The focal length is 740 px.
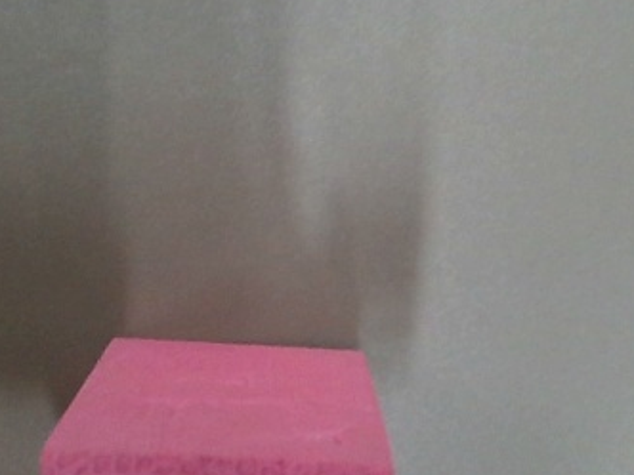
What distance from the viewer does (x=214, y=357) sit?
6.47 inches

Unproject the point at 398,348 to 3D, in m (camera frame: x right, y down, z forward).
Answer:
(0.019, 0.027, 0.180)

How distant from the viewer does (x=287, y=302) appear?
0.174 metres

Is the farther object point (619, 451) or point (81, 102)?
point (619, 451)

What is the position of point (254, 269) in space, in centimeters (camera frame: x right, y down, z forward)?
(-1.5, 0.8, 17.2)

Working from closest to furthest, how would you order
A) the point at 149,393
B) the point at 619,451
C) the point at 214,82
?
the point at 149,393, the point at 214,82, the point at 619,451

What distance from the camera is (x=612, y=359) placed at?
0.187 m

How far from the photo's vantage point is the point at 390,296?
0.177 meters

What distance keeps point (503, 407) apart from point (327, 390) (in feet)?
0.189

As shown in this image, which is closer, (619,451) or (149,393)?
(149,393)

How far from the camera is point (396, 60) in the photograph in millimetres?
167

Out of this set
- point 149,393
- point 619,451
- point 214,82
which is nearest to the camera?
point 149,393

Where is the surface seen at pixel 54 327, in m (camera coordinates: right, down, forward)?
(-0.061, 0.021, 0.168)

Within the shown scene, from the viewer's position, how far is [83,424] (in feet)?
0.418

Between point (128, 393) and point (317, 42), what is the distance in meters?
0.085

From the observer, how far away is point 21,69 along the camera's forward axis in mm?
157

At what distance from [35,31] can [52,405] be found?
3.39 inches

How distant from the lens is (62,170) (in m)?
0.162

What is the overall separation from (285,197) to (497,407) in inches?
2.97

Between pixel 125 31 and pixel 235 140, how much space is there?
33mm

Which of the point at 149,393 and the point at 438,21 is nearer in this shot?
the point at 149,393

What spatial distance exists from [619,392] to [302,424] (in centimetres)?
9.6

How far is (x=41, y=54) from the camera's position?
0.157 m
